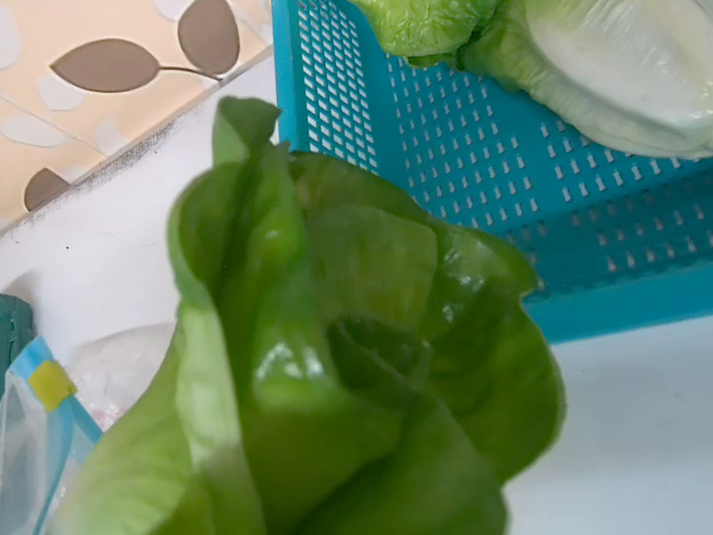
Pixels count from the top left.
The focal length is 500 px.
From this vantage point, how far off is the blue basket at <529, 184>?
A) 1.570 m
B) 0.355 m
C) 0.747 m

B

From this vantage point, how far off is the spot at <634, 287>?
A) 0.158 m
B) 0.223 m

B

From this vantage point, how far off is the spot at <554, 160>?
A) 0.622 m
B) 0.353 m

B

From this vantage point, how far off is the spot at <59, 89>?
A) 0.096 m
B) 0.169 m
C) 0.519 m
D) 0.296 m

C

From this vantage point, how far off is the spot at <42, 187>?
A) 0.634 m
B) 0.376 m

A

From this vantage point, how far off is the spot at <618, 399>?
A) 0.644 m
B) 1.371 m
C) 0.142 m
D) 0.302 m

D

